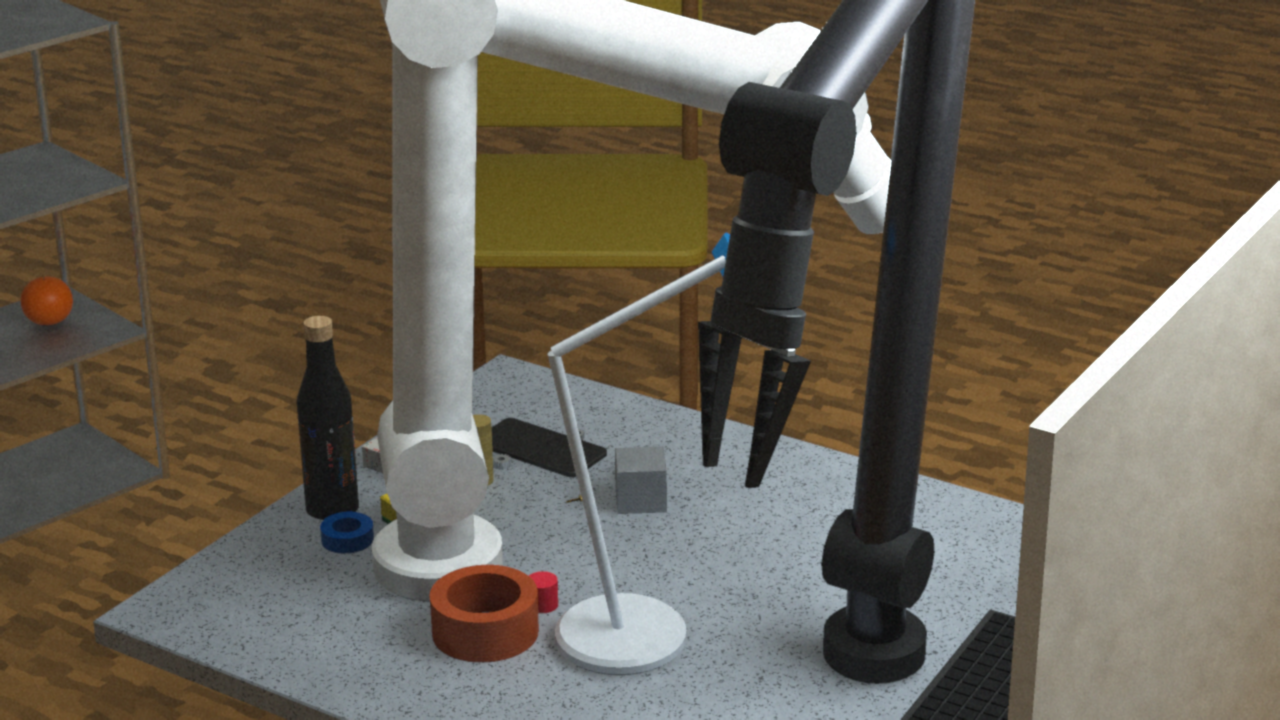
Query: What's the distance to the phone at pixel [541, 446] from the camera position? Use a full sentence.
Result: Relative to the camera, the phone at pixel [541, 446] sits at a depth of 2.75 m.
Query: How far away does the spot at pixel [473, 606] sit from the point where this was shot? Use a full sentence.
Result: Along the camera's viewing axis, the spot at pixel [473, 606] is 2.44 m out.
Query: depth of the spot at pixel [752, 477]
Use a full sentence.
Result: Along the camera's viewing axis, the spot at pixel [752, 477] is 1.96 m out.
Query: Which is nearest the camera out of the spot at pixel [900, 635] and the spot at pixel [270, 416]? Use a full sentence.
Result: Comparing how far the spot at pixel [900, 635] and the spot at pixel [270, 416] are from the camera, the nearer is the spot at pixel [900, 635].
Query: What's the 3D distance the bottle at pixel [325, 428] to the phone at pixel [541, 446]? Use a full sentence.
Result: The segment joining the bottle at pixel [325, 428] and the phone at pixel [541, 446] has a length of 0.29 m.
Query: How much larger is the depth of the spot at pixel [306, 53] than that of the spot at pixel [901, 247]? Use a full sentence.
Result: The camera's distance to the spot at pixel [306, 53] is greater than its distance to the spot at pixel [901, 247] by 3.74 m.
